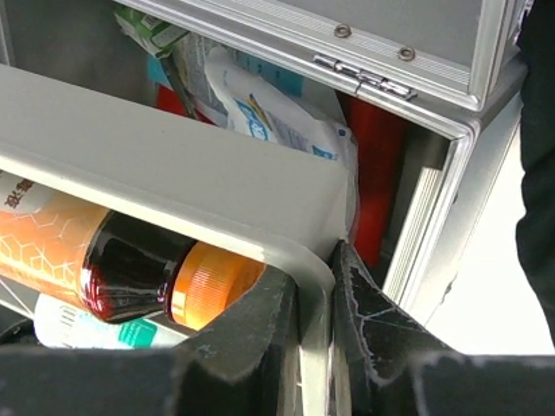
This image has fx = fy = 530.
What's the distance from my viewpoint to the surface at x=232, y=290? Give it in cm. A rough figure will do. approx. 14 cm
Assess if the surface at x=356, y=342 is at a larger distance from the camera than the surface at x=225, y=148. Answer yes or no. no
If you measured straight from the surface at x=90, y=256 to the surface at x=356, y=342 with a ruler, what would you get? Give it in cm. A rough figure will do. approx. 9 cm
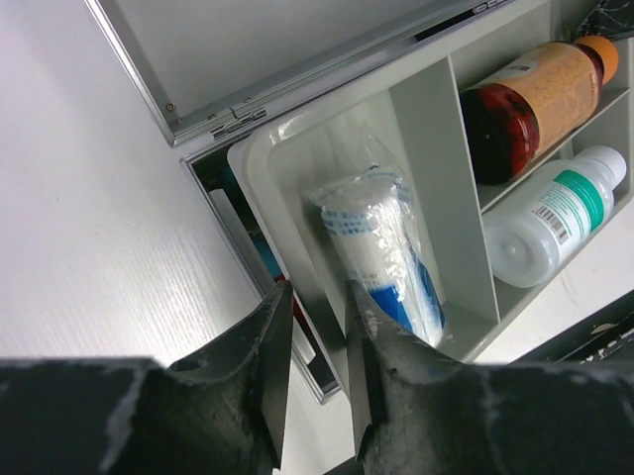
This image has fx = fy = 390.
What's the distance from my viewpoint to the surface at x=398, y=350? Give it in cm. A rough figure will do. approx. 8 cm
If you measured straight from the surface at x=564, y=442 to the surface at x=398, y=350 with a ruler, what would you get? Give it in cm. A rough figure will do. approx. 5 cm
